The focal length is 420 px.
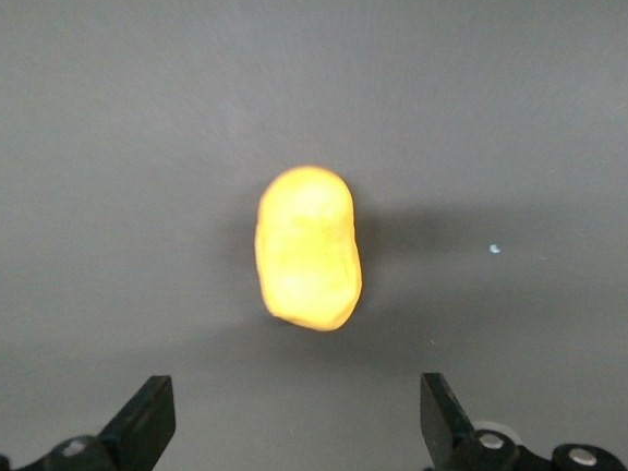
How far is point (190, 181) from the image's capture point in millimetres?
261

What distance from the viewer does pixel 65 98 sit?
0.824 feet

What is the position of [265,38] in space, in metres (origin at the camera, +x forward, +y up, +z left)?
(0.248, 0.115, 0.028)

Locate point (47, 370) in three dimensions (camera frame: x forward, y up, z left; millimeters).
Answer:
(279, -89, 176)

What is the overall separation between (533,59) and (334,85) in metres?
0.122

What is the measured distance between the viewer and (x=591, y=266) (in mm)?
275

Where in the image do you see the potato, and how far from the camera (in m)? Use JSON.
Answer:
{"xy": [309, 251], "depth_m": 0.229}

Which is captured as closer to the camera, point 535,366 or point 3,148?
point 3,148

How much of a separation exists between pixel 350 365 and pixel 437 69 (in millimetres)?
197

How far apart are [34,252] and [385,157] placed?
22.6cm

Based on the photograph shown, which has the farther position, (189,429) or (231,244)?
(189,429)

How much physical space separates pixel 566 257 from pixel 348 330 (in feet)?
0.500

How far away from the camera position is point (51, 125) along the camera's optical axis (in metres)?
0.254

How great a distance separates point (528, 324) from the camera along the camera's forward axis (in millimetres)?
281

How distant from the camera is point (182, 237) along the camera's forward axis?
0.266m

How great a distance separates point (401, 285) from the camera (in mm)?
275

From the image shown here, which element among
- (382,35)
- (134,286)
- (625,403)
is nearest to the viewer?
(382,35)

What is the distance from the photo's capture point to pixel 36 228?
0.264 meters
